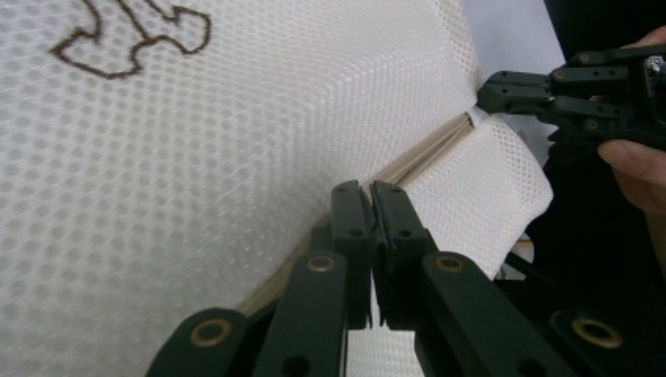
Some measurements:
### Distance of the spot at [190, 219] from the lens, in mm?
101 mm

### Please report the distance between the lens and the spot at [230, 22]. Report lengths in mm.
122 mm

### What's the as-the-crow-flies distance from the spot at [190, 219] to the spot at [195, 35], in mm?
61 mm

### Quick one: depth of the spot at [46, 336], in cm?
7.9 cm

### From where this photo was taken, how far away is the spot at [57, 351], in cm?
8.0 cm

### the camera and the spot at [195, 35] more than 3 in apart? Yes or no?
yes

